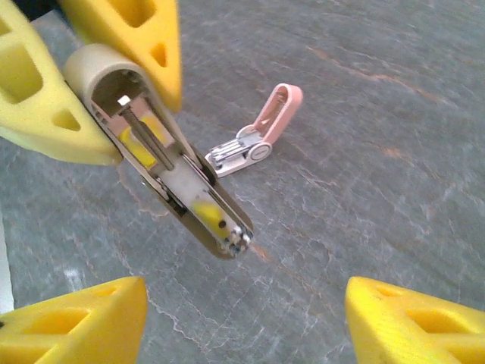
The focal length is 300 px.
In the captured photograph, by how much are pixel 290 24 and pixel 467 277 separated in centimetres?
36.4

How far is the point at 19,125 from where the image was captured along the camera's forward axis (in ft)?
0.236

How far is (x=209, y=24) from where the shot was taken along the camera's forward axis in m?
0.420

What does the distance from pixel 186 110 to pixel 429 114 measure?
0.269m

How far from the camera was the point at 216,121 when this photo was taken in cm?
32.5

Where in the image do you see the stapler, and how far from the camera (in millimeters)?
(170,178), 121 millimeters

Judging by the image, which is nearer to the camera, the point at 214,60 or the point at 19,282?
the point at 19,282

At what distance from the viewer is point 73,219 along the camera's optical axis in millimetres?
268

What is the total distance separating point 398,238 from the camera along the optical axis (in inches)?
9.90

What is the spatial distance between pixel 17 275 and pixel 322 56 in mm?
396

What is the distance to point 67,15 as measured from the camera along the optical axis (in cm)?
11.1

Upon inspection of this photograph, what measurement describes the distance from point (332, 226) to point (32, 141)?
0.755ft

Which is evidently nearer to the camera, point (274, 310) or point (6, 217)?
point (274, 310)

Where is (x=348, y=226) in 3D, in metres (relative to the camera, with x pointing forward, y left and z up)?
(0.258, -0.090, -0.041)

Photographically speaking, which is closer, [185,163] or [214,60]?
[185,163]

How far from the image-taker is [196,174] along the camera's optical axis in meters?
0.126

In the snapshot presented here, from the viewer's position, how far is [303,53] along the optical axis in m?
0.381

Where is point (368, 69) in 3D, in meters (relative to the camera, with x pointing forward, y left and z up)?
(0.363, -0.152, 0.136)
